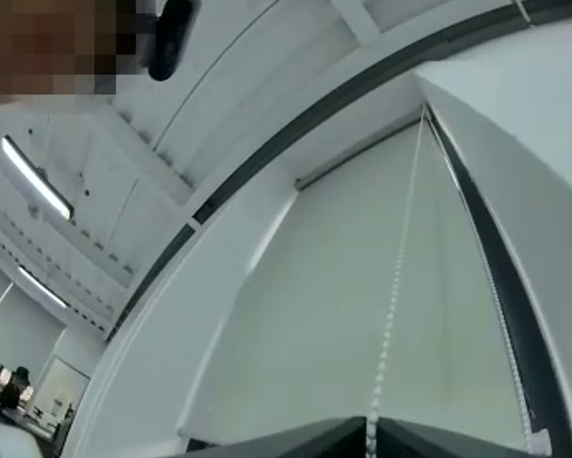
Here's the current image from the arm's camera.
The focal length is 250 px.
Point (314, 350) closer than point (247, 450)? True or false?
false
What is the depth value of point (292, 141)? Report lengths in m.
approximately 1.438 metres
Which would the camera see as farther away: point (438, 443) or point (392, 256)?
point (392, 256)
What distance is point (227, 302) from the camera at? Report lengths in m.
approximately 0.795 metres
